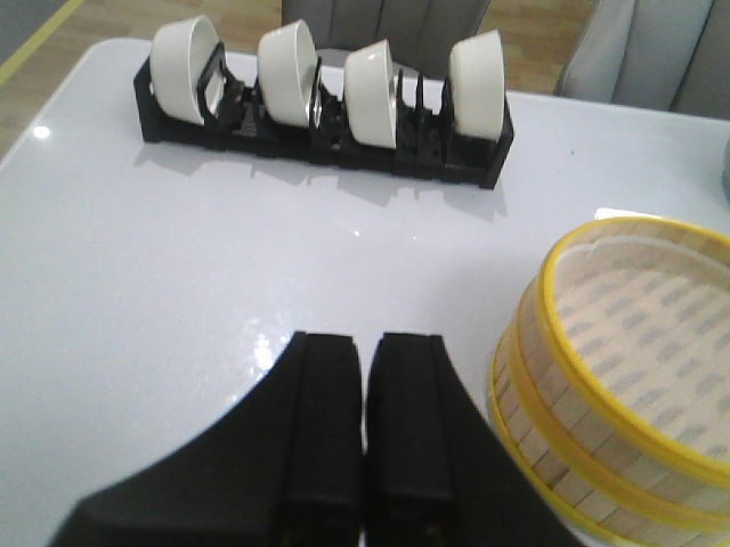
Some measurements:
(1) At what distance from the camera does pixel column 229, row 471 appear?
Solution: 7.2 centimetres
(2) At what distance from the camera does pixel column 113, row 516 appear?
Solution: 6.2 centimetres
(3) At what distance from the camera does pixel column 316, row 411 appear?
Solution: 8.9 centimetres
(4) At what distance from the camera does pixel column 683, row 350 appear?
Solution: 40.4 centimetres
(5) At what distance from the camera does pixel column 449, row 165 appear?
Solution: 63.4 centimetres
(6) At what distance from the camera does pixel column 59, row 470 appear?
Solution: 38.1 centimetres
